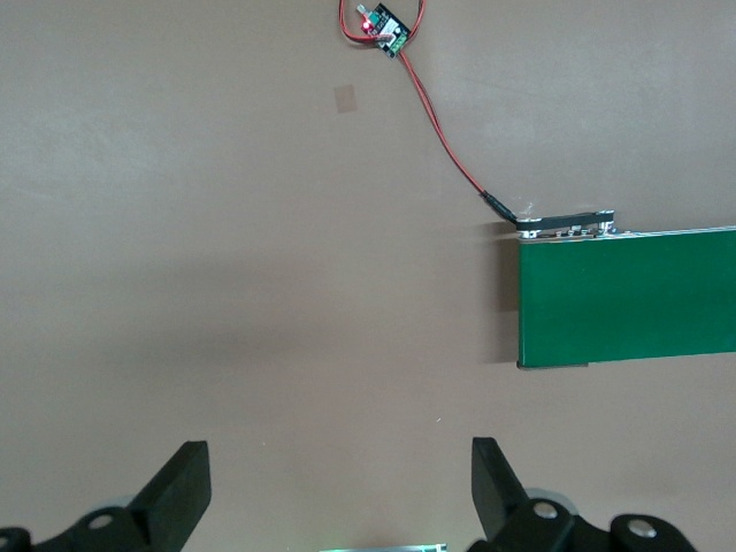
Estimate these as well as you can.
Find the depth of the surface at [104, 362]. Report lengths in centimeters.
59.9 cm
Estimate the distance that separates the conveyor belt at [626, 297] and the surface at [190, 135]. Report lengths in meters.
0.547 m
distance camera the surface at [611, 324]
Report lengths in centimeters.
51.3 cm
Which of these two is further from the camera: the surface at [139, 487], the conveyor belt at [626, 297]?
The surface at [139, 487]
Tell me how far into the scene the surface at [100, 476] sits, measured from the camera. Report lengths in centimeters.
63.8 cm
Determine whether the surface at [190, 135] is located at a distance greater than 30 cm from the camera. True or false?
True
